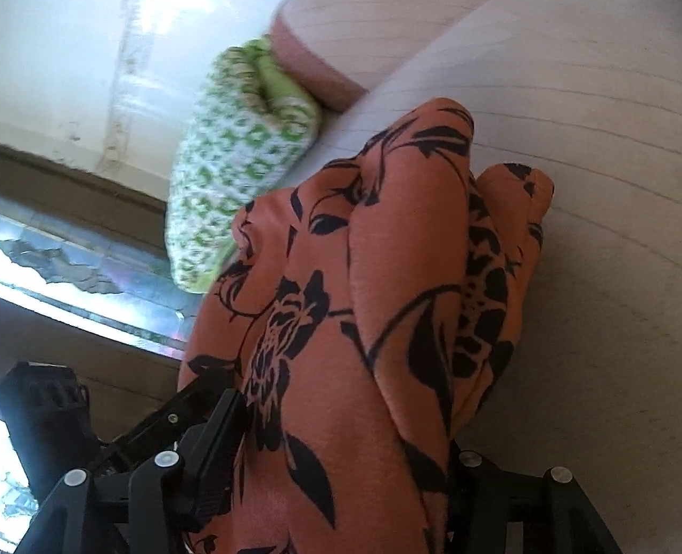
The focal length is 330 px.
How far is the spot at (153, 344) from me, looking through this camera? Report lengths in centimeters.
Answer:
99.6 cm
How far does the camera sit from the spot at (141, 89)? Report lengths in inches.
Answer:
30.7 in
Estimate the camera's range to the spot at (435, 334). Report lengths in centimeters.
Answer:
7.1 cm
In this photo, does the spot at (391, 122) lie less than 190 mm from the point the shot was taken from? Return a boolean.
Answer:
False
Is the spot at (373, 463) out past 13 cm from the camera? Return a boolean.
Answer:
False
